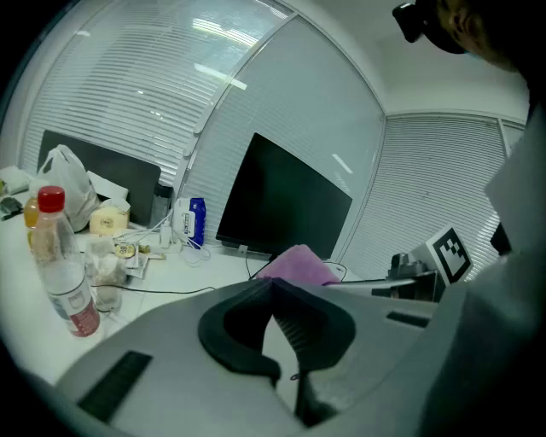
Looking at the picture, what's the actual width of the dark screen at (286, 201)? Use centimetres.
37.9 cm
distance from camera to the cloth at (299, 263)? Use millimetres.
155 mm
